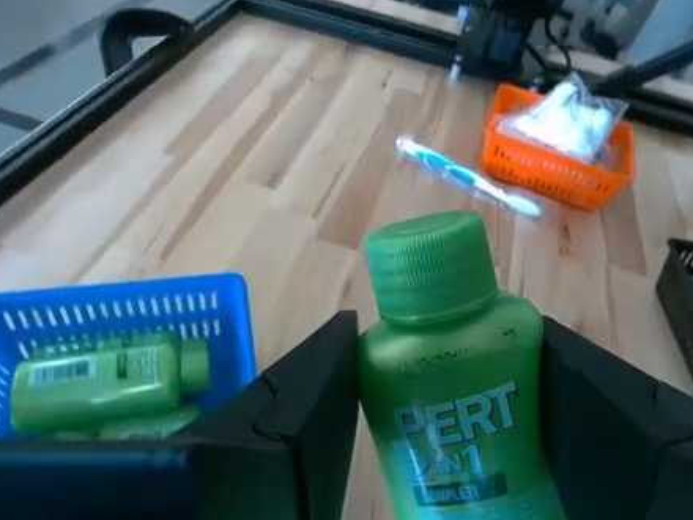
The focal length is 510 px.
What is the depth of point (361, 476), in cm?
31.2
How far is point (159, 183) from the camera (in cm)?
45.4
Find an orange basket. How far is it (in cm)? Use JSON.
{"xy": [522, 164], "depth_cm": 51.6}
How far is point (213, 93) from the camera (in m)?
0.57
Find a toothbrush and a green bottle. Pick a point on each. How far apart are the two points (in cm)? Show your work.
Toothbrush: pixel (430, 158), depth ≈ 53.7 cm
Green bottle: pixel (84, 390), depth ≈ 27.2 cm
Gap in the image plane ≈ 26.9 cm
Depth gap = 53.7 − 27.2 = 26.5 cm
Distance = √(gap in the image plane² + depth gap²) = √(26.9² + 26.5²) = 37.8 cm
